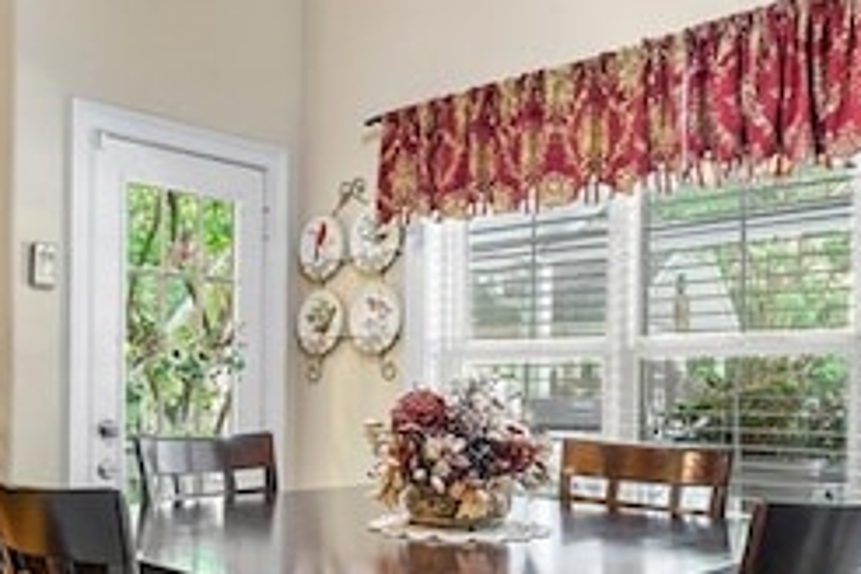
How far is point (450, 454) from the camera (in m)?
1.86
